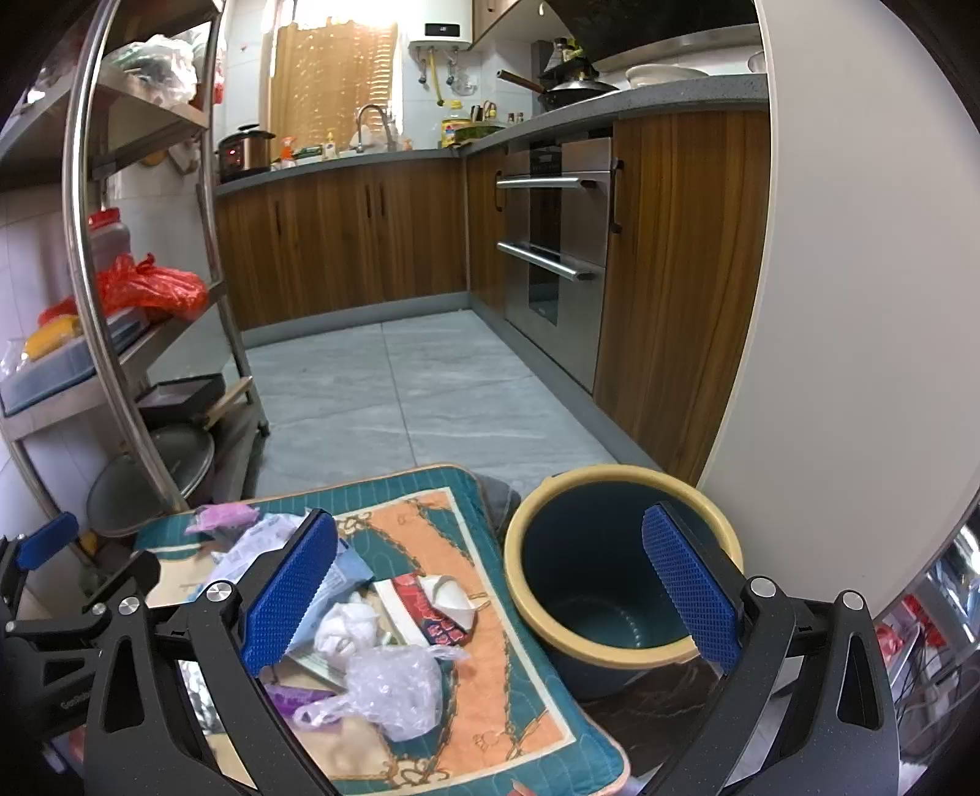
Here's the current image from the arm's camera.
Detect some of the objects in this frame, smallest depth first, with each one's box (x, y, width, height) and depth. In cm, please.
purple plastic wrapper: [264, 684, 75, 43], 20.3 cm
clear plastic bag: [293, 645, 177, 97], 20.9 cm
white crumpled tissue: [314, 592, 65, 79], 24.8 cm
light blue plastic packaging: [287, 539, 87, 113], 32.8 cm
stainless steel oven: [497, 138, 115, 254], 83.8 cm
black frying pan: [497, 70, 121, 40], 88.8 cm
rice cooker: [217, 124, 58, 58], 114.7 cm

